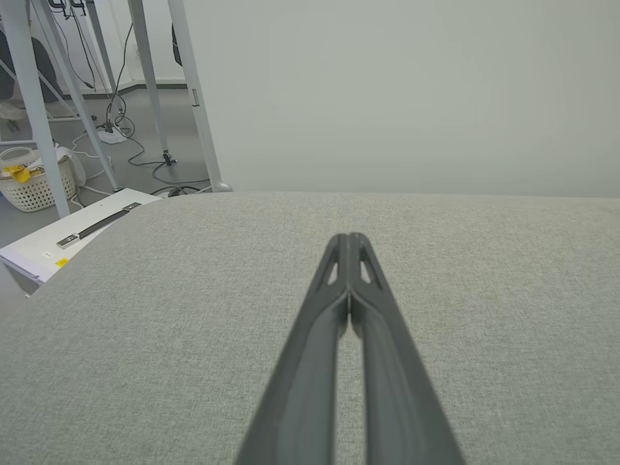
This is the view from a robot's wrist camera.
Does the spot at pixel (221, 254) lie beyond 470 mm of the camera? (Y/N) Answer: N
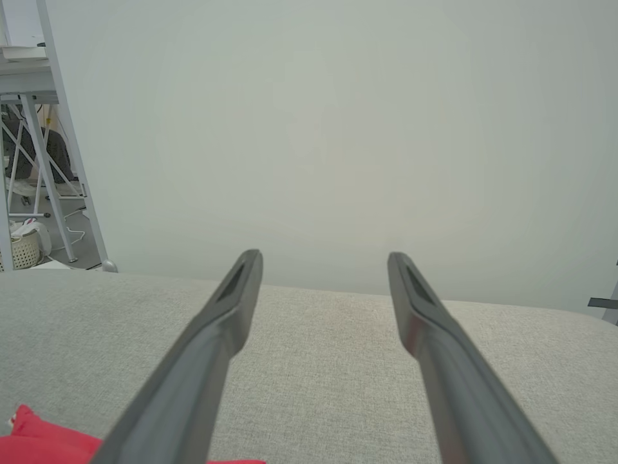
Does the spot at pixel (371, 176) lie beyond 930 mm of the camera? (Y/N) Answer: N
